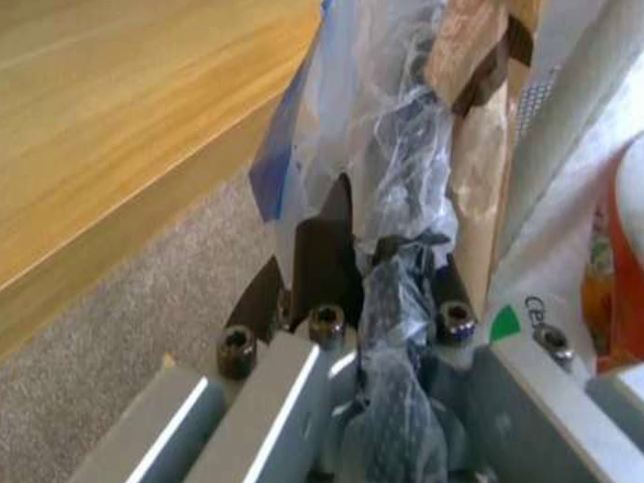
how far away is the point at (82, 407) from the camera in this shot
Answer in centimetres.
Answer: Estimated at 33.5 centimetres.
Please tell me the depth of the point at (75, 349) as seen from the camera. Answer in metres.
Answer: Estimated at 0.348 metres.
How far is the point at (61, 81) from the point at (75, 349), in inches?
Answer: It comes to 6.3 inches.
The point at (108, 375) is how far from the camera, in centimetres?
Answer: I'd say 35.0 centimetres.
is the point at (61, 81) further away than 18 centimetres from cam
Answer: Yes.
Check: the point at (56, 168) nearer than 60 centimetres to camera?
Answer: Yes.
